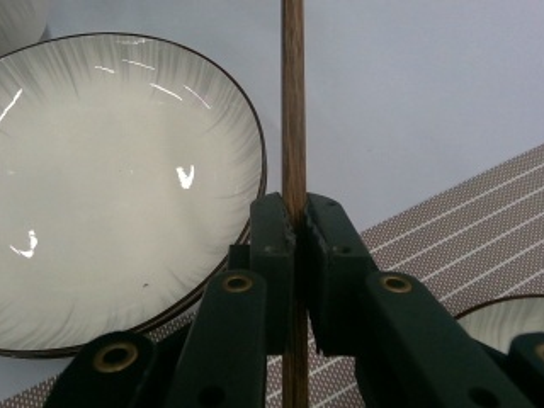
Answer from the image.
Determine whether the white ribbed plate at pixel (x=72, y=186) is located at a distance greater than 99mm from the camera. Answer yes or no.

Yes.

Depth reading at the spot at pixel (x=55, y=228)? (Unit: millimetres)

Approx. 188mm.

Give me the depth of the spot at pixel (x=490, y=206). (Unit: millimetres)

Approx. 223mm.

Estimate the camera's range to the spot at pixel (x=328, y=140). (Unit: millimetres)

Approx. 240mm.

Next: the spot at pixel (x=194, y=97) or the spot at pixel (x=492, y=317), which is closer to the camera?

The spot at pixel (x=492, y=317).

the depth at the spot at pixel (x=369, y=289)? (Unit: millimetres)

Approx. 69mm.

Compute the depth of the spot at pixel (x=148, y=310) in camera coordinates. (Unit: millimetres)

Approx. 153mm.

